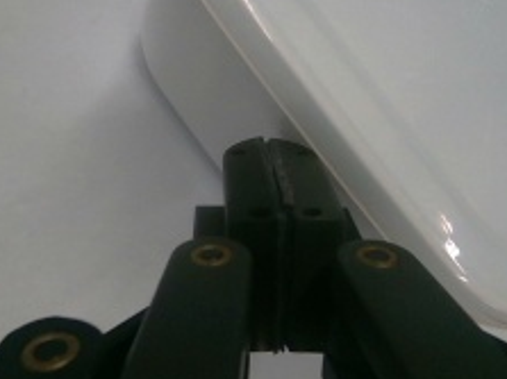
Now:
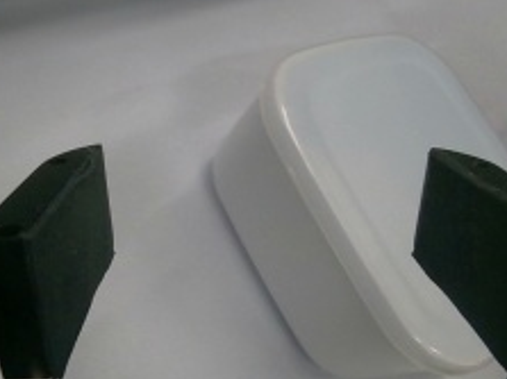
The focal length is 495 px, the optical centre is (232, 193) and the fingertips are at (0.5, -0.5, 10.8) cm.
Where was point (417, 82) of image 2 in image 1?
out of view
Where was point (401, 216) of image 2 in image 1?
[438, 78]
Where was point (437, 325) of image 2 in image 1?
[499, 251]
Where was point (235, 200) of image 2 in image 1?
[179, 90]
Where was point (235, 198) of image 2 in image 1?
[176, 85]
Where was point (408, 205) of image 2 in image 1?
[445, 60]
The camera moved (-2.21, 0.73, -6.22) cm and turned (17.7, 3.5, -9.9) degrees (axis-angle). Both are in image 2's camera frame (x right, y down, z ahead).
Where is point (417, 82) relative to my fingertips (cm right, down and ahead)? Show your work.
Match in image 1: out of view, so can't triangulate
Depth ~ 20.7 cm
Right of the camera = (x - centre x) * depth / focal length = (417 - 232) * 20.7 / 495 = 7.7 cm
Down from the camera = (y - centre y) * depth / focal length = (82 - 193) * 20.7 / 495 = -4.6 cm
Offset = (right, down, depth) - fingertips = (7.7, -4.6, 20.7) - (0.5, -0.5, 10.8) = (7.2, -4.1, 9.9) cm
If I closed now, would that point be between the fingertips? no
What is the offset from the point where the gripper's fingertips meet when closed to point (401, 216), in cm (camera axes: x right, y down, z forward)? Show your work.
Match in image 1: (438, 78)
Lens distortion: small
Without the rotation = (438, 78) rotated by (-17.7, -3.5, 9.9) degrees = (404, 266)
Disparity in y = 266 - 216 = 50 px
Pixels from centre = 266 - 193 = 73 px
Depth = (focal length * move down - pixels from centre * move ahead) / disparity = (495 * 0.73 - 73 * (-6.22)) / 50 = (361.35 - (-454.06)) / 50 = 815.41 / 50 = 16.3 cm
Right of the camera = (x - centre x) * depth / focal length = (401 - 232) * 16.3 / 495 = 5.6 cm
Down from the camera = (y - centre y) * depth / focal length = (216 - 193) * 16.3 / 495 = 0.8 cm
Offset = (right, down, depth) - fingertips = (5.6, 0.8, 16.3) - (0.5, -0.5, 10.8) = (5.1, 1.3, 5.5) cm
If I closed now, would that point be between the fingertips? no
